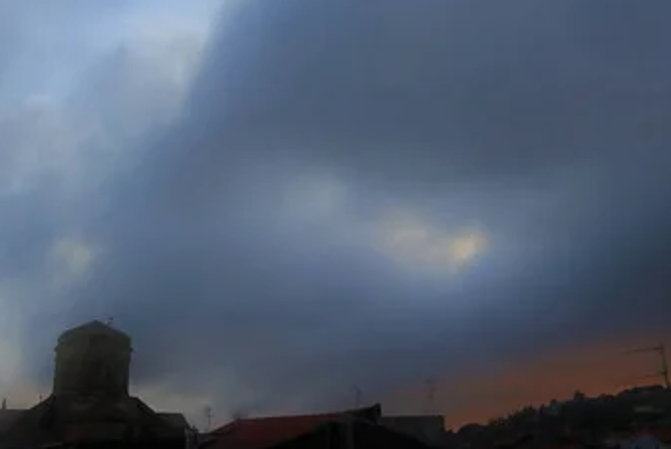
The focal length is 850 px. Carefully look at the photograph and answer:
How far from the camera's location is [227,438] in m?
44.8

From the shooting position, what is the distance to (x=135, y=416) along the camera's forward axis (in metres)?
49.6

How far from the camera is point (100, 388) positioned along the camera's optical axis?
50845mm

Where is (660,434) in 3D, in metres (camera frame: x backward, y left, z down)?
(-58.43, -22.38, 14.39)

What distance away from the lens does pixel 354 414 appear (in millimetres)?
47642

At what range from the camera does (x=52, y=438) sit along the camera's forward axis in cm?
4752

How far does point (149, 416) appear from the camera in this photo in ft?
169

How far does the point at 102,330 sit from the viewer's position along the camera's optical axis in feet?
170

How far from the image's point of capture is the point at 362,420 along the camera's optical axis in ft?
146

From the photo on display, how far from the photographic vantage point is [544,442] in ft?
213
